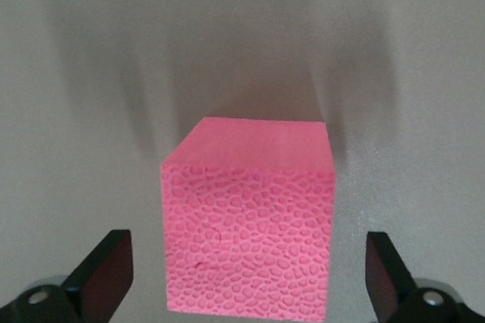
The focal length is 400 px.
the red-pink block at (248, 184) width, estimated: 5.9 centimetres
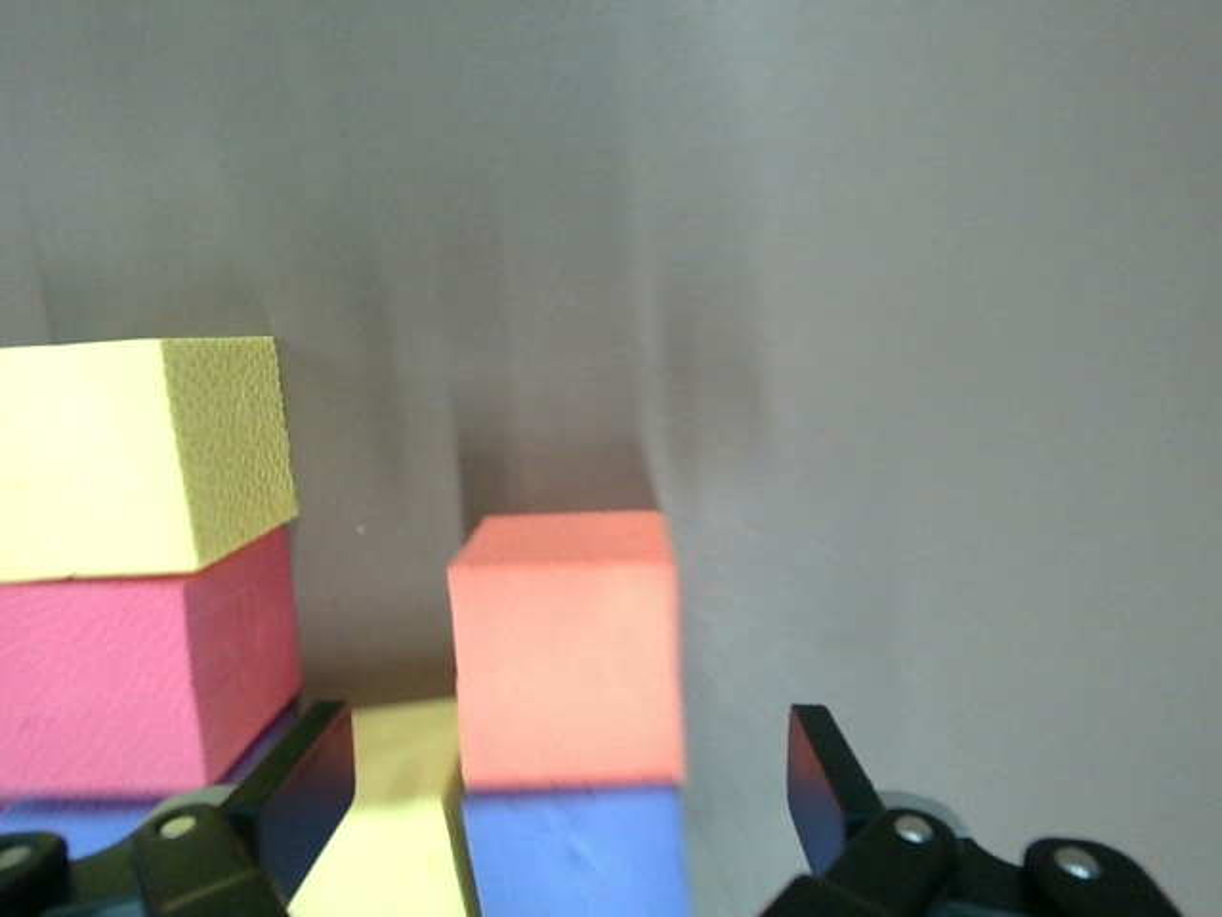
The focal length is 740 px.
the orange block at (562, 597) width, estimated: 5.6 centimetres
